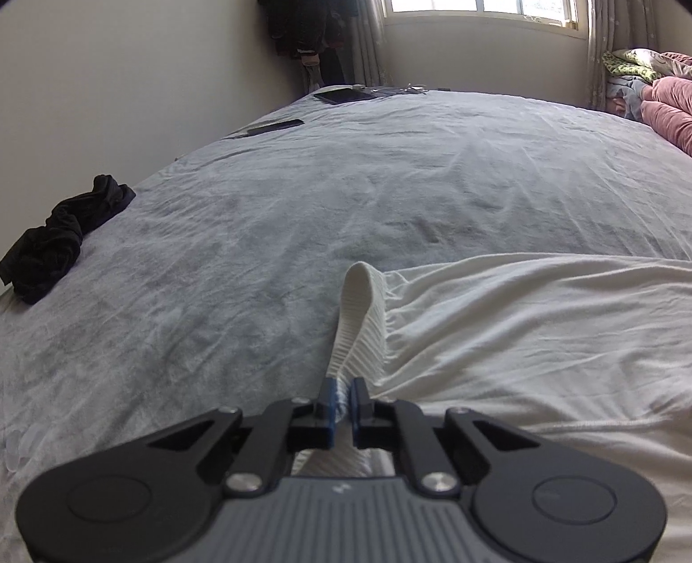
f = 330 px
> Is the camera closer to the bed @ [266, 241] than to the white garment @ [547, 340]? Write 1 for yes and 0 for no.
0
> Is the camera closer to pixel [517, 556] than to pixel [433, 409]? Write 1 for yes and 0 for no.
1
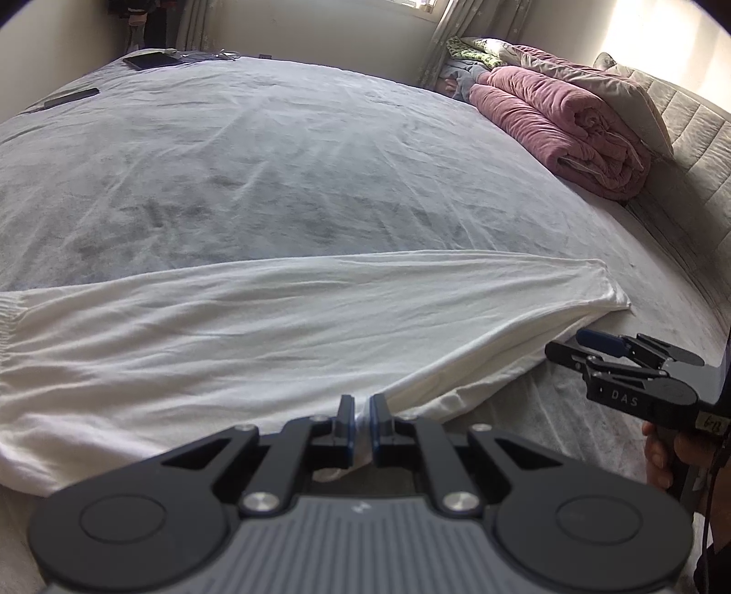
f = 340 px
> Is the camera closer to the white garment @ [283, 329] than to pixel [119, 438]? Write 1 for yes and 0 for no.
0
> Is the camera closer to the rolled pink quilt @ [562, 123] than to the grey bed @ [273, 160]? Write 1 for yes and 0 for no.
0
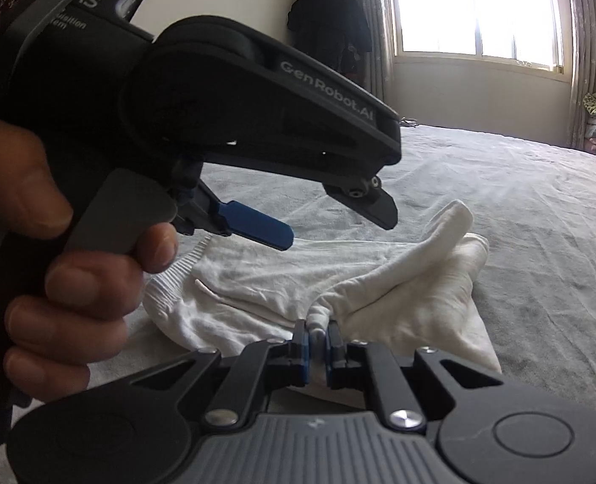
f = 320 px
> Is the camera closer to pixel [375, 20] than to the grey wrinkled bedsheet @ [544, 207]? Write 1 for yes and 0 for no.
0
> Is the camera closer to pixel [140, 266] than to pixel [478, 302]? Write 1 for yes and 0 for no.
1
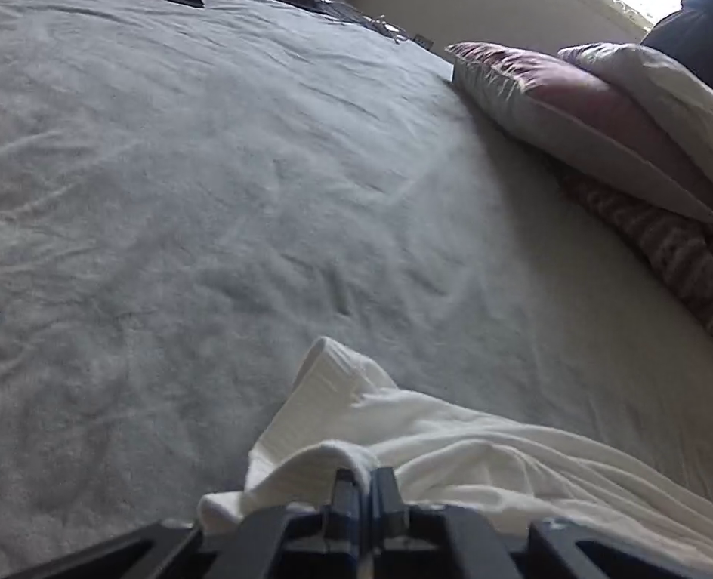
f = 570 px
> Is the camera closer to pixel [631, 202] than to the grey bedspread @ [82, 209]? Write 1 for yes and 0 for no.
0
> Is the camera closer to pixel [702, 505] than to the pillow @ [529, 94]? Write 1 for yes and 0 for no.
1
